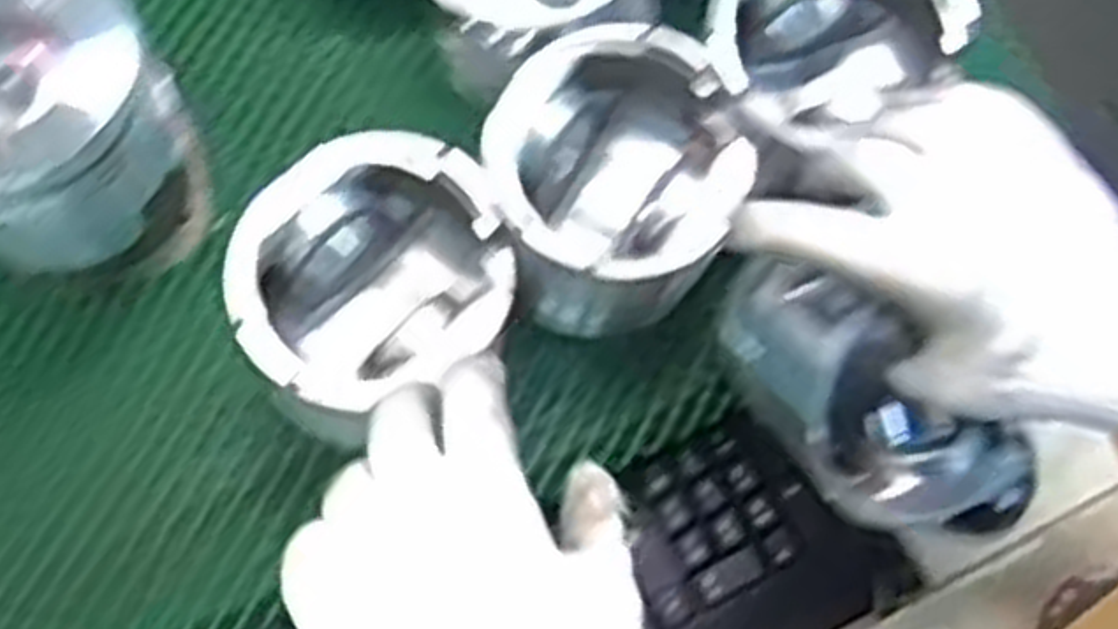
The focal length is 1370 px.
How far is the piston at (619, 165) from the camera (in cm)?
60.8
